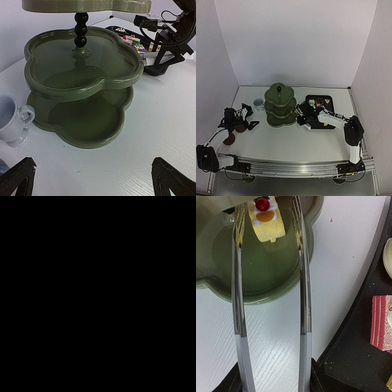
Q: Which way should I jog the tool to line it up with the black tray located at (353, 359), left or right?
[1] right
[2] left
A: [1]
Q: Does the end effector need a leftward or rightward shift to align with the pink cake located at (384, 327)?
[1] left
[2] right
A: [2]
Q: How far ahead, along the approach direction, is the black tray located at (353, 359) from the gripper fingers?
[1] 0.027 meters
[2] 0.012 meters
[3] 0.040 meters
[4] 0.018 meters
A: [3]
Q: I want to point straight at the black tray located at (353, 359). In my camera view, up or down?
[1] up
[2] down
A: [2]
Q: From where the fingers are now, what move reaches the yellow cake located at (267, 220)? Give all three directions.
[1] 0.010 meters to the left, then 0.098 meters up, then 0.101 meters forward
[2] 0.010 meters to the left, then 0.098 meters down, then 0.101 meters forward
A: [1]
Q: how far ahead of the gripper tips is the pink cake located at (384, 327) along its axis
[1] 0.015 meters
[2] 0.072 meters
[3] 0.033 meters
[4] 0.156 meters
A: [3]
